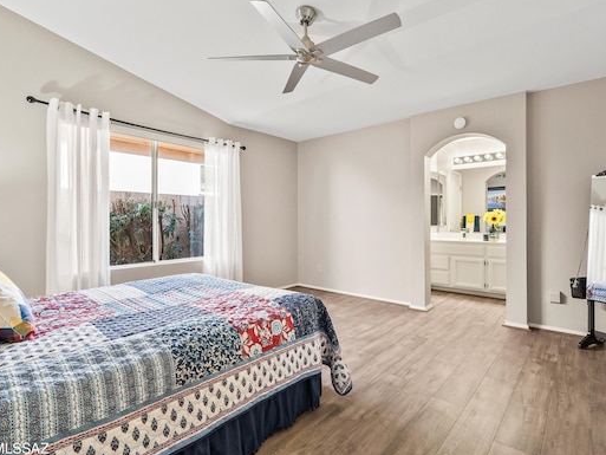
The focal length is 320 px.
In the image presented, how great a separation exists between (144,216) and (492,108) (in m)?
4.18

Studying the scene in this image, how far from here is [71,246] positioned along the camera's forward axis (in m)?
3.15

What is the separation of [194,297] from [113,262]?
74.3 inches

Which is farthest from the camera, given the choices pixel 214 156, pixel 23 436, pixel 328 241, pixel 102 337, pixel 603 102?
pixel 328 241

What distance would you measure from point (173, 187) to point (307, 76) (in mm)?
2198

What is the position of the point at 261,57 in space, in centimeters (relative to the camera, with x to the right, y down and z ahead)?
(-27, -115, 216)

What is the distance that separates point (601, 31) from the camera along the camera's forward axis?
2154mm

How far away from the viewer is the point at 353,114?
406cm

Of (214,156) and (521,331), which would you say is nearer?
(521,331)

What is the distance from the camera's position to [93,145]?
3.28m

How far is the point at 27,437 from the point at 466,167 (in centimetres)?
589

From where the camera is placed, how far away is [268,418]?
1815 millimetres

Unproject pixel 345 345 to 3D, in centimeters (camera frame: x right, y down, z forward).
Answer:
(41, 110, 301)

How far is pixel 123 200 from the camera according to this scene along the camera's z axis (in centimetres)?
376

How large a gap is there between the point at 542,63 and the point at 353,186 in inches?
106

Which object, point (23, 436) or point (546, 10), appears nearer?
point (23, 436)

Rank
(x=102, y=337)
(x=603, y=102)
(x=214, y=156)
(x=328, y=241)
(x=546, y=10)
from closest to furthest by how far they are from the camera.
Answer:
(x=102, y=337), (x=546, y=10), (x=603, y=102), (x=214, y=156), (x=328, y=241)

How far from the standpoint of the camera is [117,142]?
3715 mm

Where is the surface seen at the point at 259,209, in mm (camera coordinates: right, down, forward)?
(-658, -279, 4983)

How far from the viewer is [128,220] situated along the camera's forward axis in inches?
150

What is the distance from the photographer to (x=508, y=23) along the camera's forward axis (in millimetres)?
2143

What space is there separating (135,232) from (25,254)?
99cm
